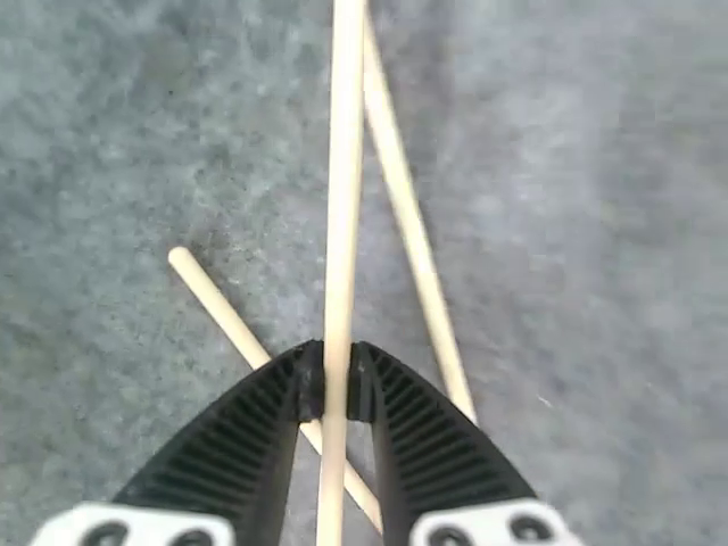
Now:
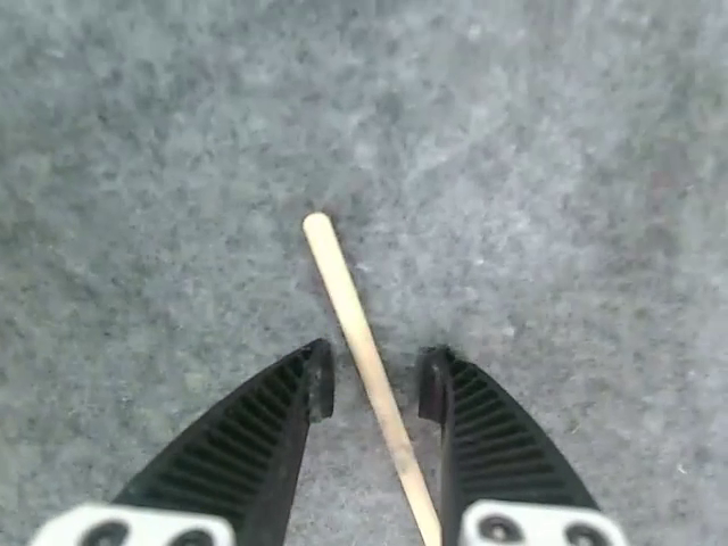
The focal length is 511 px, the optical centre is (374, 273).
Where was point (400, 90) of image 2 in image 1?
[222, 141]
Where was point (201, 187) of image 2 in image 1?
[94, 242]
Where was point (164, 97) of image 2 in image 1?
[50, 182]
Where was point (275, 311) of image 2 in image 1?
[176, 327]
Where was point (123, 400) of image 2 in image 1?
[79, 418]
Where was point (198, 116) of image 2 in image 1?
[78, 191]
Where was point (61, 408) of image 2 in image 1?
[34, 432]
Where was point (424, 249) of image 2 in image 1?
[277, 258]
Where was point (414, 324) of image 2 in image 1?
[286, 319]
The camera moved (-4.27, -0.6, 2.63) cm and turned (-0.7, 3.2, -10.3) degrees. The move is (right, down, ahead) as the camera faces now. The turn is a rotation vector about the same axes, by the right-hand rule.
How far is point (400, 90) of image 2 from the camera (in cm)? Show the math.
Match in image 1: (222, 141)
Lens distortion: small
Corrected for the turn = (222, 141) rotated by (0.7, -3.2, 10.3) degrees = (217, 104)
Disparity in x = 217 - 400 = -183 px
Pixels from centre = 217 - 374 = -157 px
Depth = (focal length · move right - pixels from centre · move ahead) / disparity = (511 · (-4.27) - (-157) · 2.63) / (-183) = (-2181.97 - (-412.91)) / (-183) = -1769.06 / (-183) = 9.7 cm
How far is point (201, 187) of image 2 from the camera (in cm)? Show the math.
Match in image 1: (94, 242)
Lens distortion: small
Corrected for the turn = (94, 242) rotated by (0.7, -3.2, 10.3) degrees = (67, 181)
Disparity in x = 67 - 201 = -134 px
Pixels from centre = 67 - 374 = -307 px
Depth = (focal length · move right - pixels from centre · move ahead) / disparity = (511 · (-4.27) - (-307) · 2.63) / (-134) = (-2181.97 - (-807.41)) / (-134) = -1374.56 / (-134) = 10.3 cm
